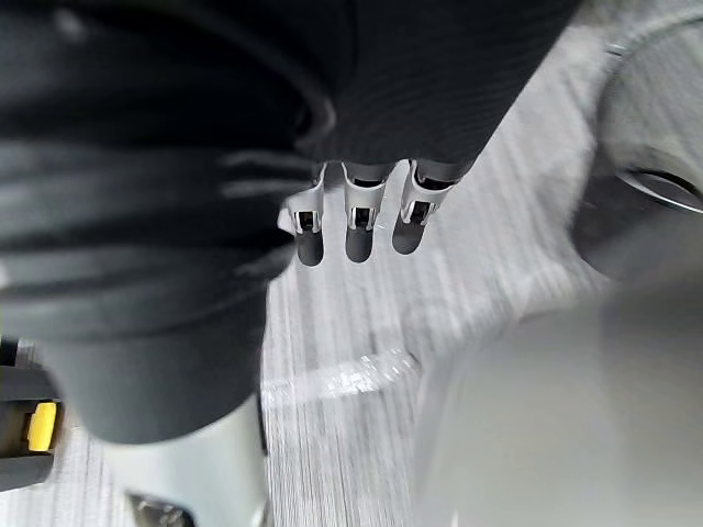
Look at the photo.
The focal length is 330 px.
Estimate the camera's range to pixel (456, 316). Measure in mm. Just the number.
568
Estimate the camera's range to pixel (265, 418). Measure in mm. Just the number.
678
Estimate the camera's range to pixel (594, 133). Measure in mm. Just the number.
559
